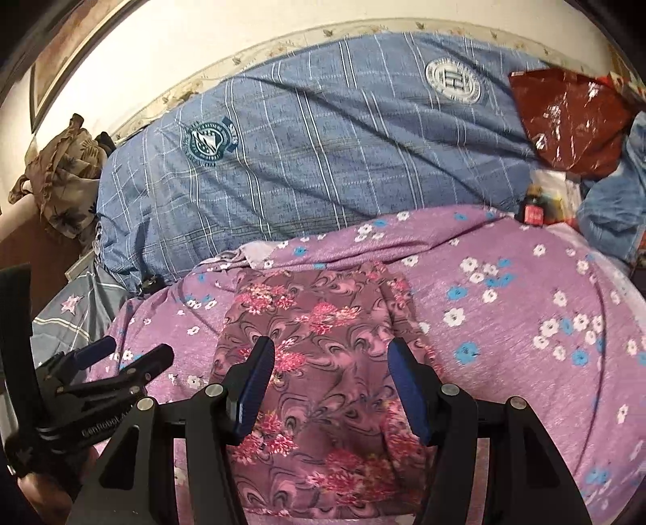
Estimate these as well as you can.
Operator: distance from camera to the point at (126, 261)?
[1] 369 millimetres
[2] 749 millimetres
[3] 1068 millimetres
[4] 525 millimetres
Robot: 4
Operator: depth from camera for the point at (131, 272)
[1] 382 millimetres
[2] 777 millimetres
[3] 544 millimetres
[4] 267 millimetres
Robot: 3
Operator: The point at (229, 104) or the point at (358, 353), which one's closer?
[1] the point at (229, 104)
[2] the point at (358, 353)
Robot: 2
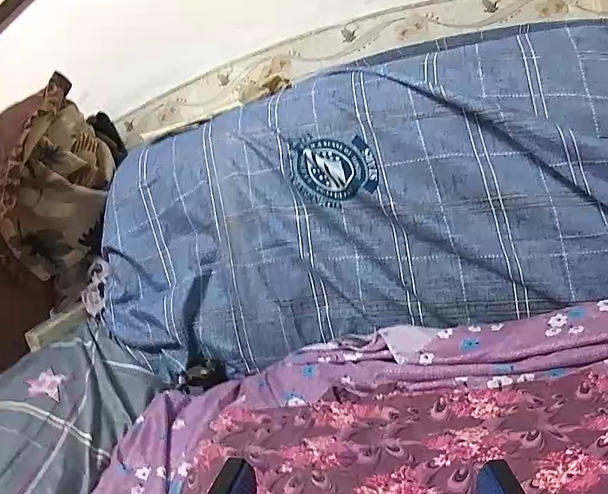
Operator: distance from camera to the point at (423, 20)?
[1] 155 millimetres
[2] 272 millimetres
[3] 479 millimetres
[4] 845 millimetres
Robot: 4
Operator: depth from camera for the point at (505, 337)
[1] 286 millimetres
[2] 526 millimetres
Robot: 2
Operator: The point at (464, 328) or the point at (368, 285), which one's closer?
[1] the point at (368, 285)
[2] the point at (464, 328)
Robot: 2
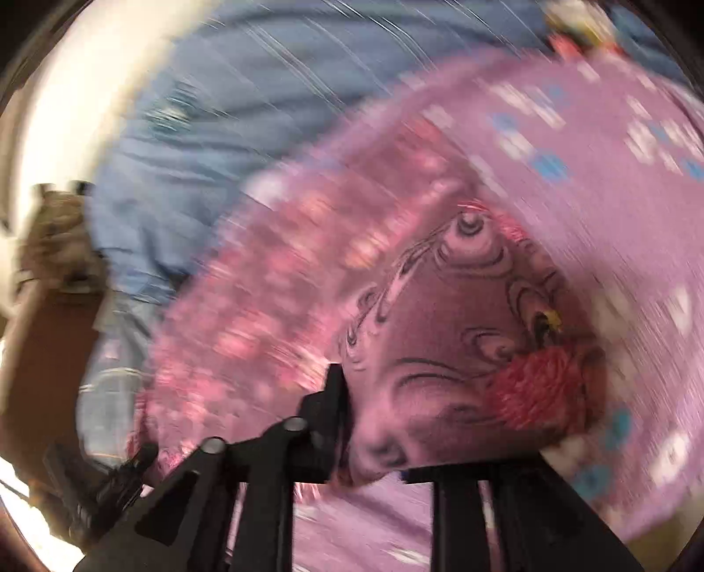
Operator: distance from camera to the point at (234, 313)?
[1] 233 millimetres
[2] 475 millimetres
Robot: 1
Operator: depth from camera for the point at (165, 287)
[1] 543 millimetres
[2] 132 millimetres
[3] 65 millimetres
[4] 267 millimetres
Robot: 1
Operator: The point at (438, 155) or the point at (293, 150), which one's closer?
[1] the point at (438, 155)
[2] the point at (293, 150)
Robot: 1
